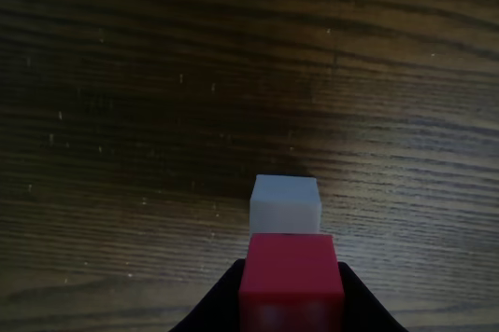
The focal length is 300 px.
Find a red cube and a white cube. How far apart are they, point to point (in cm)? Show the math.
Red cube: pixel (292, 272), depth ≈ 8.1 cm
White cube: pixel (287, 204), depth ≈ 11.1 cm
Gap across the image ≈ 1.5 cm
Depth gap = 11.1 − 8.1 = 3.0 cm
Distance = √(gap across the image² + depth gap²) = √(1.5² + 3.0²) = 3.4 cm
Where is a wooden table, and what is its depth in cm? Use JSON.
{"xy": [461, 110], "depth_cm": 12.4}
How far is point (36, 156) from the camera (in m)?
0.130
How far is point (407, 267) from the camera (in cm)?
14.7
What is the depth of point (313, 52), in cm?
11.7
